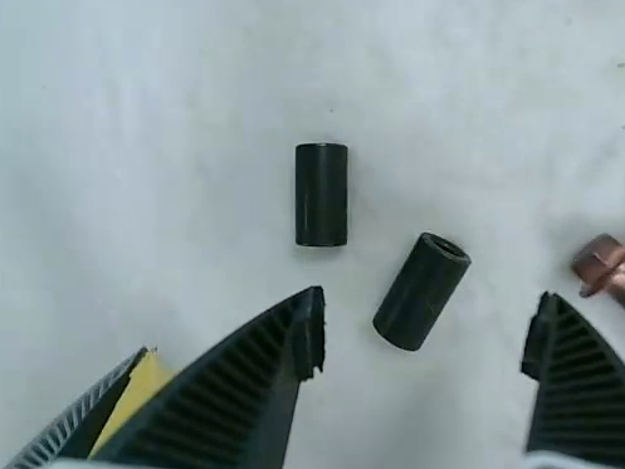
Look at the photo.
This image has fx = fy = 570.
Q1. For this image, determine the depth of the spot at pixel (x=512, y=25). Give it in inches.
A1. About 7.0 in from the camera.

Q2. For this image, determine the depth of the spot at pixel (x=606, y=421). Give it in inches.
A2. About 3.4 in from the camera.

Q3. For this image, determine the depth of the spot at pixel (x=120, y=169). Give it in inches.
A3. About 10.5 in from the camera.

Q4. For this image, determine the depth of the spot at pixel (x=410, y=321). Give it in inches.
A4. About 7.3 in from the camera.

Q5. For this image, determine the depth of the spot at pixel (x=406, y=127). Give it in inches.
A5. About 7.8 in from the camera.

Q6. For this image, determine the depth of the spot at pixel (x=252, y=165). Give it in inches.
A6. About 9.1 in from the camera.

